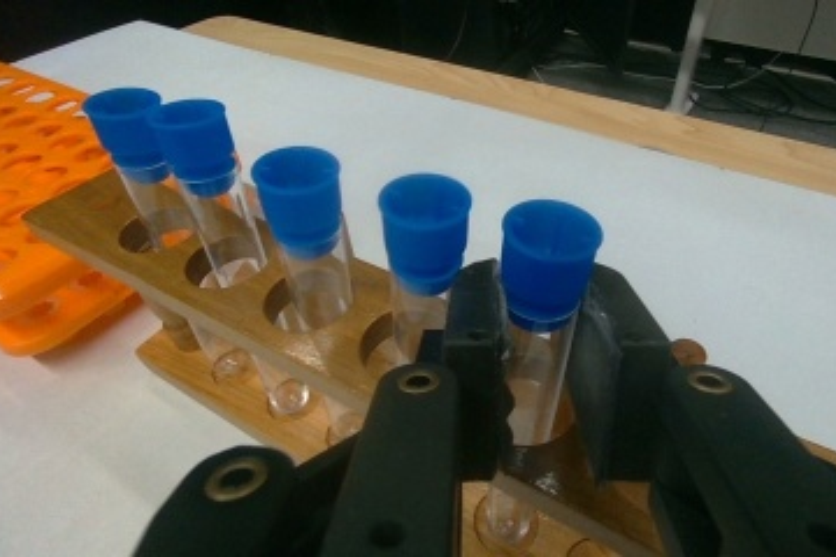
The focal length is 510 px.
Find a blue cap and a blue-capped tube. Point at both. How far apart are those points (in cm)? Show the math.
Blue cap: pixel (426, 203), depth: about 7.9 cm
Blue-capped tube: pixel (296, 172), depth: about 10.0 cm
Offset in the image plane: about 3.0 cm
Depth offset = 10.0 - 7.9 = 2.1 cm
Distance = sqrt(offset in the image plane^2 + depth offset^2) = sqrt(3.0^2 + 2.1^2) = 3.7 cm
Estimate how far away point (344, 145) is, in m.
0.34
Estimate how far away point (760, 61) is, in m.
1.78
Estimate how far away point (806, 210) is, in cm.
28.3
